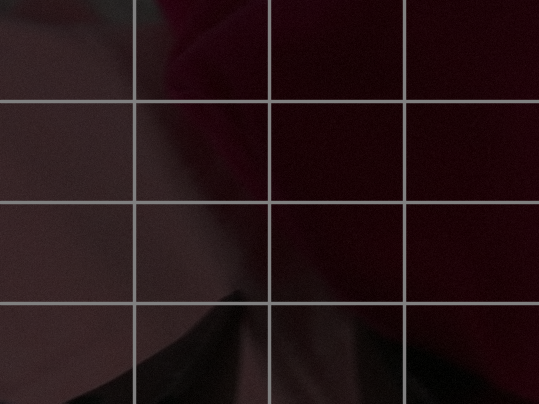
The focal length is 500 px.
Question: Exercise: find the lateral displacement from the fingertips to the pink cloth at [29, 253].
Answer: 9.9 centimeters to the left

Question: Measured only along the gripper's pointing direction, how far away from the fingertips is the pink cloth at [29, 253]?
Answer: About 3.4 centimeters

